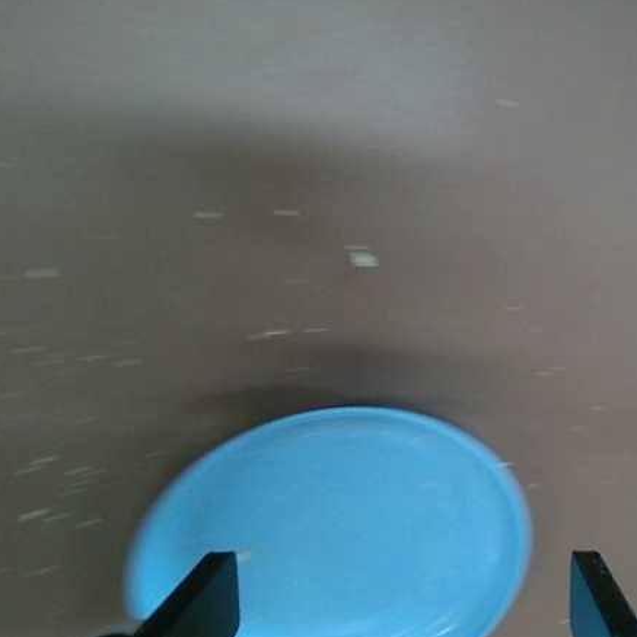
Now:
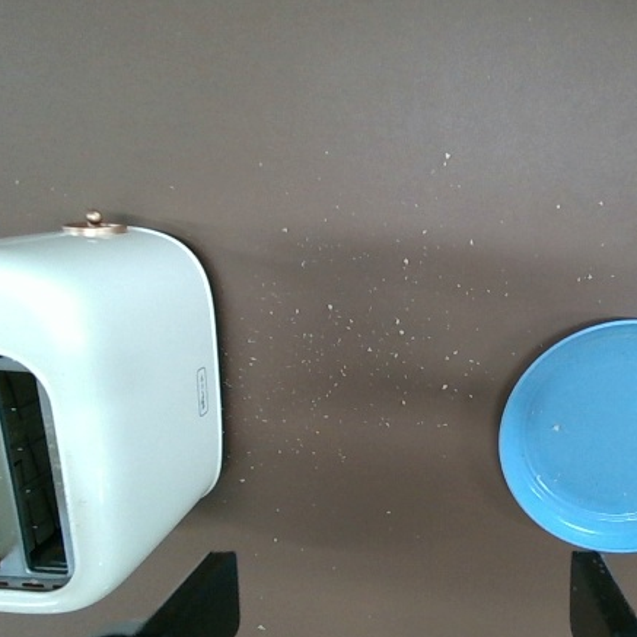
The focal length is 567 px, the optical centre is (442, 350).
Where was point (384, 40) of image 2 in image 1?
out of view
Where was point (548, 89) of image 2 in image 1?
out of view
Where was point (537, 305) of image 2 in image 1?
[187, 378]
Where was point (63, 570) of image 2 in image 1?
out of view
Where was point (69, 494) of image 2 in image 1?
out of view
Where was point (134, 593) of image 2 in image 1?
out of view
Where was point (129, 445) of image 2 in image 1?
out of view
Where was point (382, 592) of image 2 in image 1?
out of view
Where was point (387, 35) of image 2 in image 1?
out of view
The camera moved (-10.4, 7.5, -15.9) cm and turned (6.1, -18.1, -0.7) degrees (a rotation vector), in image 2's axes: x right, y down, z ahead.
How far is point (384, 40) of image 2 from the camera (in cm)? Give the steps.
Match in image 1: out of view, so can't triangulate
Depth ≈ 38.6 cm
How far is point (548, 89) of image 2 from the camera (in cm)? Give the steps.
Match in image 1: out of view, so can't triangulate
Depth ≈ 39.0 cm
